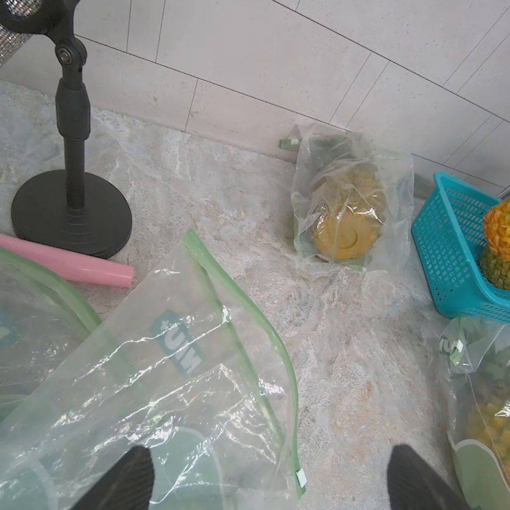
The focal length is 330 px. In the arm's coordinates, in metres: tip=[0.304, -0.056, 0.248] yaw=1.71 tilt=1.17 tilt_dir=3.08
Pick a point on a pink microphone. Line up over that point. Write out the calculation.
Pink microphone: at (53, 259)
Spot straight below the gripper: (150, 507)
Offset right in the image ~ -0.126 m
Offset up in the image ~ 0.171 m
Image right, in the arm's axes = (cos(yaw), sin(yaw)) = (cos(1.71), sin(1.71)) = (-0.139, 0.990)
Image up, in the arm's axes = (-sin(yaw), cos(yaw)) = (-0.990, -0.139)
Move = offset right * image right + offset up * image up = -0.126 * (-0.139, 0.990) + 0.171 * (-0.990, -0.139) = (-0.152, -0.149) m
New position = tip + move = (0.304, -0.056) + (-0.152, -0.149) = (0.152, -0.205) m
Distance to move = sqrt((-0.152)**2 + (-0.149)**2) = 0.213 m
Lined up before the move (within 0.02 m)? 0.213 >= 0.02, so no
